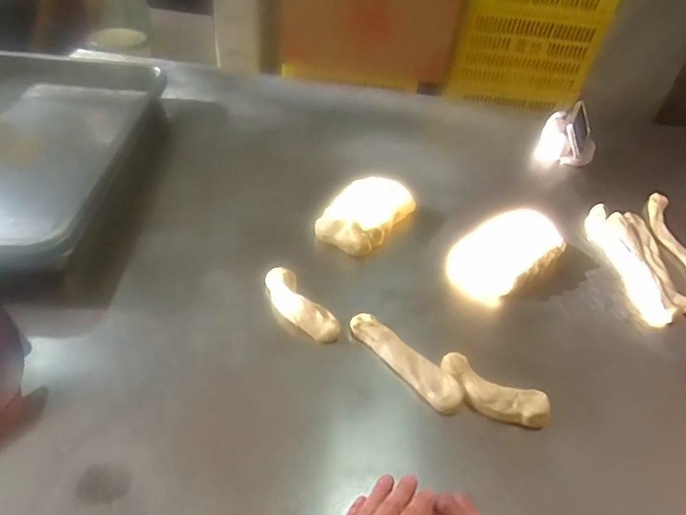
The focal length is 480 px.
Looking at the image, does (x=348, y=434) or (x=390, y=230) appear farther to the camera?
(x=390, y=230)

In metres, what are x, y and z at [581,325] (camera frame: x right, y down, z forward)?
(0.349, 0.099, 0.706)

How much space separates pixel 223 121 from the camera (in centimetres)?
100.5

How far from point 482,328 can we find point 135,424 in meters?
0.476

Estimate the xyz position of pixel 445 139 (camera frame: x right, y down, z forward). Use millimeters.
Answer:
(219, -253, 1034)

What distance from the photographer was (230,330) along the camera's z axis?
2.055ft

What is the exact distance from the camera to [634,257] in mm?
817

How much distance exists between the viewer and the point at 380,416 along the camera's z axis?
1.899 ft

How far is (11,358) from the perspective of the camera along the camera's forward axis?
1.764ft

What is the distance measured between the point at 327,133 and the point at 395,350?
0.544 meters

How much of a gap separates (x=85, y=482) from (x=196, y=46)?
209.2 centimetres

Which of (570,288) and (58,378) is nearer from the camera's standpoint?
(58,378)

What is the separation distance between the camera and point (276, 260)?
73.5cm

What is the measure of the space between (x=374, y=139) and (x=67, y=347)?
683 millimetres

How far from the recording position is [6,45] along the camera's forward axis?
7.015 feet

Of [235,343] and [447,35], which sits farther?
[447,35]

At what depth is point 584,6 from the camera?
5.694 feet

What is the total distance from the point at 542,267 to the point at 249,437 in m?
0.510

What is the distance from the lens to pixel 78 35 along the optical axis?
2.198 meters

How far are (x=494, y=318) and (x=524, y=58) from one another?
1527 millimetres

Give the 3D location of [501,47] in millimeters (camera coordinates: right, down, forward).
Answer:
(616, -816, 1879)

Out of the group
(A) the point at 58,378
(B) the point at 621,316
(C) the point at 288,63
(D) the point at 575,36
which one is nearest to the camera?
(A) the point at 58,378

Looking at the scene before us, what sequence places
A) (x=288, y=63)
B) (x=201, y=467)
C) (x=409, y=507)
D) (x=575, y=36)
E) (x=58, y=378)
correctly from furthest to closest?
(x=288, y=63)
(x=575, y=36)
(x=58, y=378)
(x=201, y=467)
(x=409, y=507)
